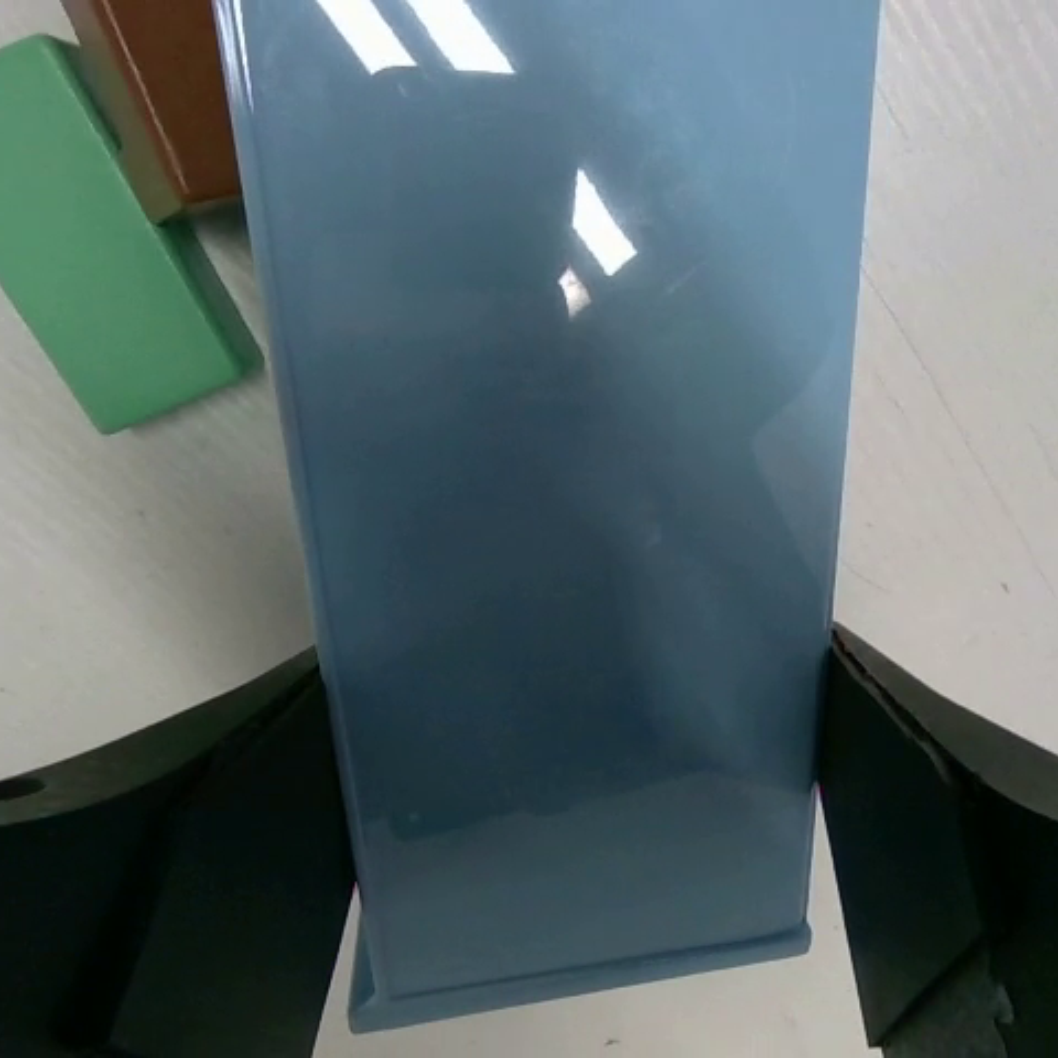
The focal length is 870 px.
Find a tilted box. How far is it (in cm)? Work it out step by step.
Location: (574, 441)
Endpoints: (298, 516), (838, 516)
Size in the image = 838 - 298 = 540 px
True size ≈ 7.0 cm
Distance = focal length · true size / size in the image = 870 · 7.0 / 540 = 11.3 cm
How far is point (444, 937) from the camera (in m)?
0.130
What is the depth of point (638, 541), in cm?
11.3
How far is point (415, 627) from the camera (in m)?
0.111
